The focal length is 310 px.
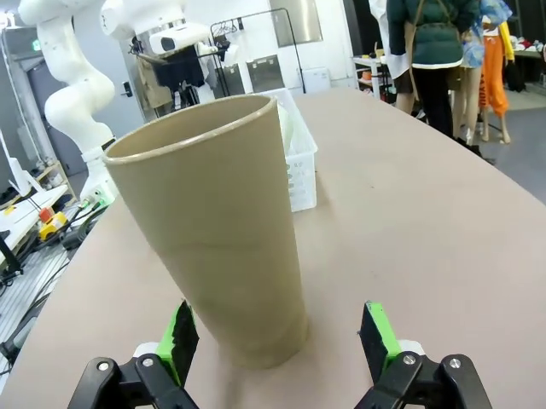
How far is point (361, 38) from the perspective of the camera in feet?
11.36

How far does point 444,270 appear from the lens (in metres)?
0.23

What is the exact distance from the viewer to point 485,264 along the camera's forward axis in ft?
0.71

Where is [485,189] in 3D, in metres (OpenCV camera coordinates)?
(0.242, -0.030, 0.298)

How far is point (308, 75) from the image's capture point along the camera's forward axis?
3.41 m

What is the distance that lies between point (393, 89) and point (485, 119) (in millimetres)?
853

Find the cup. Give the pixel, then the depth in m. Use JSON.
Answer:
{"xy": [222, 230], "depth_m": 0.121}

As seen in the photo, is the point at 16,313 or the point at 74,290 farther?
the point at 16,313

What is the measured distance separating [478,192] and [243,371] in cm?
30.4

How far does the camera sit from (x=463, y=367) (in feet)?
0.26

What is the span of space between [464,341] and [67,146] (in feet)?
16.77

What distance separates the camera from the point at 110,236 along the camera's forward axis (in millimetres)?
403

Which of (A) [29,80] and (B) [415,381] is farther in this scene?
(A) [29,80]

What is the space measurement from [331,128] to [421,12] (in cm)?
137.0

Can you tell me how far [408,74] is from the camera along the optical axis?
1828 millimetres

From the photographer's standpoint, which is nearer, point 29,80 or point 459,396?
point 459,396

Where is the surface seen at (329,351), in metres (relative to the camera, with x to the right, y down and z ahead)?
(0.037, 0.092, 0.194)

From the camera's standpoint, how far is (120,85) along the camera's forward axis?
10.590 feet
